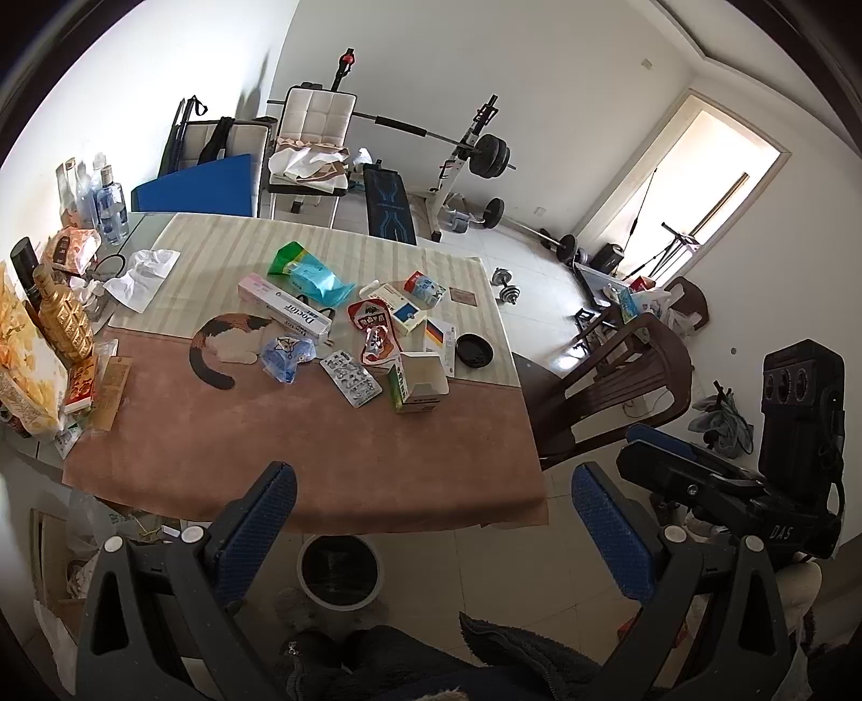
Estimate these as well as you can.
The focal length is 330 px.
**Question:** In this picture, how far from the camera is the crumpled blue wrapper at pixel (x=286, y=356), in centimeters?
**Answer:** ~53.9 cm

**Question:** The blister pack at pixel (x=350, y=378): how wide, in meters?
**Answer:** ~0.063 m

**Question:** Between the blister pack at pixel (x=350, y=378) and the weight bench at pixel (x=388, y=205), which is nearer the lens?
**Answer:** The blister pack

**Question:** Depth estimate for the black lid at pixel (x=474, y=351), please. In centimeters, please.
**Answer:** ~75.3 cm

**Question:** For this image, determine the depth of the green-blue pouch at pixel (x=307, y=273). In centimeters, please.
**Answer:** ~63.7 cm

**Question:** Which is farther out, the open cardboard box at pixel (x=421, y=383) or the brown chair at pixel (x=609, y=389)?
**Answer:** The brown chair

